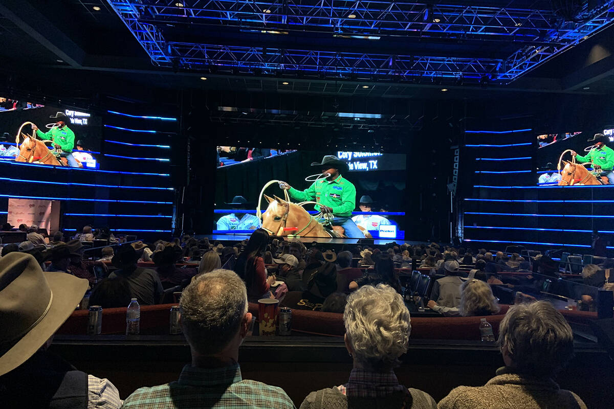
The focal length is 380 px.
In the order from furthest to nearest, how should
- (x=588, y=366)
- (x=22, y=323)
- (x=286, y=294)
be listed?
(x=286, y=294) > (x=588, y=366) > (x=22, y=323)

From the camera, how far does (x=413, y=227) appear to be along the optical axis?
572 inches

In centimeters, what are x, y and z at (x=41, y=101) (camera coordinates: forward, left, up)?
(1105, 782, 302)

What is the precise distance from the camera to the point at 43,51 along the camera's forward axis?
10148mm

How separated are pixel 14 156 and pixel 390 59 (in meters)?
11.4

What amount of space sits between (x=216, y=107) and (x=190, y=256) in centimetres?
722

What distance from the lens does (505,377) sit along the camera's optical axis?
4.42ft

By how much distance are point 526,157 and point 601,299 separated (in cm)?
1271

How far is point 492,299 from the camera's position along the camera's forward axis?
274cm

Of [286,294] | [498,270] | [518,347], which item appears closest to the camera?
[518,347]

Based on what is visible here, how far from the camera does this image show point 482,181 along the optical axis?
13797 millimetres

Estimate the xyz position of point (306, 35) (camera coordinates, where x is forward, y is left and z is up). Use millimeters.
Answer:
(10258, 7, 4632)

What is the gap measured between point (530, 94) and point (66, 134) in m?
16.0

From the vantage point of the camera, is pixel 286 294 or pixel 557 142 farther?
pixel 557 142

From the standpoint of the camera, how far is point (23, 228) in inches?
396

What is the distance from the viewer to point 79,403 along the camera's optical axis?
1007 millimetres

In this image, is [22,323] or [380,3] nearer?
[22,323]

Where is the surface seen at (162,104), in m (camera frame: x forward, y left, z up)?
(13.98, 5.38, 3.72)

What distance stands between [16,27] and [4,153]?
4.22 metres

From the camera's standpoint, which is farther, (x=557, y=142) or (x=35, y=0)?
(x=557, y=142)

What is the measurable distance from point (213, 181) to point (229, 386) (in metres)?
13.4

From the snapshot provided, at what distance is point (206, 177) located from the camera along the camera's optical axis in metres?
14.0

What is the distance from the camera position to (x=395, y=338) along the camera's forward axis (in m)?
1.26
